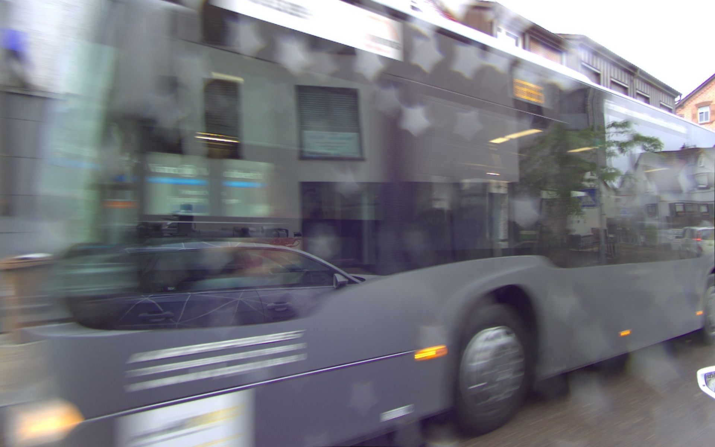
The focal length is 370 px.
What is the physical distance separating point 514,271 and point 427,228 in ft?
2.74

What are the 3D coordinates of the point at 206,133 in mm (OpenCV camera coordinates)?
(-703, -406, 1680)

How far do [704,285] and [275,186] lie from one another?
5.90m

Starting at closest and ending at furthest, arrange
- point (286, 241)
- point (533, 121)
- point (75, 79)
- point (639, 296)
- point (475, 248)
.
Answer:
point (75, 79), point (286, 241), point (475, 248), point (533, 121), point (639, 296)

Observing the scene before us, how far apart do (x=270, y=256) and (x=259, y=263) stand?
0.08 metres

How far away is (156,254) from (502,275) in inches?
87.7

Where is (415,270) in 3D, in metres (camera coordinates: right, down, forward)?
(0.35, 0.27, 2.33)

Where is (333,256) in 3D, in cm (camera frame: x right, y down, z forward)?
(-16, 18, 228)

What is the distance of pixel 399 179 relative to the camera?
2192 mm

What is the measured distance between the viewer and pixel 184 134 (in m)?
1.57

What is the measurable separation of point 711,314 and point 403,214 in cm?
532

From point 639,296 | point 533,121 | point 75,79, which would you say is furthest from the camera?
point 639,296

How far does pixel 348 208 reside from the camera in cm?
230

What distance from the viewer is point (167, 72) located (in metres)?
1.42

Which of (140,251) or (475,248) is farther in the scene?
(475,248)

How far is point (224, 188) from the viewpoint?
1691 mm

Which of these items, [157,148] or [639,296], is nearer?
[157,148]

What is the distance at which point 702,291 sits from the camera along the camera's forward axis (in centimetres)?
481

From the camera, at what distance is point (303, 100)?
204cm

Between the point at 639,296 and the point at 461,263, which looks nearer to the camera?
the point at 461,263

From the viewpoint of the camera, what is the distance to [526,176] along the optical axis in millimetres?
6439

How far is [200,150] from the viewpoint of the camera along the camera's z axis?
1683mm

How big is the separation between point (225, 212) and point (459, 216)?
75.6 inches
